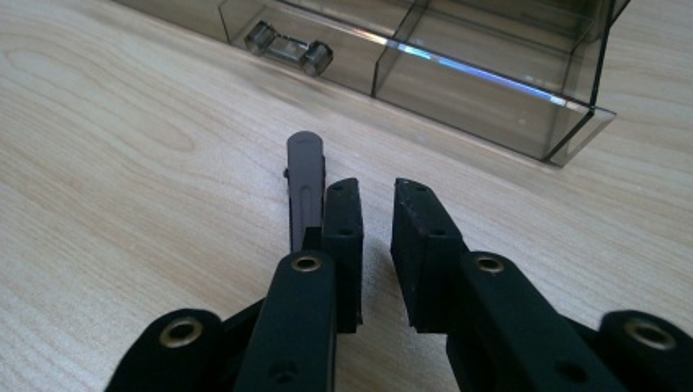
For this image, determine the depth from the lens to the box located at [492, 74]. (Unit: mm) That's 113 millimeters.
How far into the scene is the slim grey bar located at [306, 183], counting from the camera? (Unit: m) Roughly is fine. I'd say 0.11 meters.
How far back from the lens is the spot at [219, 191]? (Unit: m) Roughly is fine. I'd estimate 0.12 meters.
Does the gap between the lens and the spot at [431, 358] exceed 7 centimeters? Yes
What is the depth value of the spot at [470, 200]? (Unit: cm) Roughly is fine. It's about 13 centimeters away.
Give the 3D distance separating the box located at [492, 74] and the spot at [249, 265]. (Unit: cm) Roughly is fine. Around 10 centimeters, point to point.
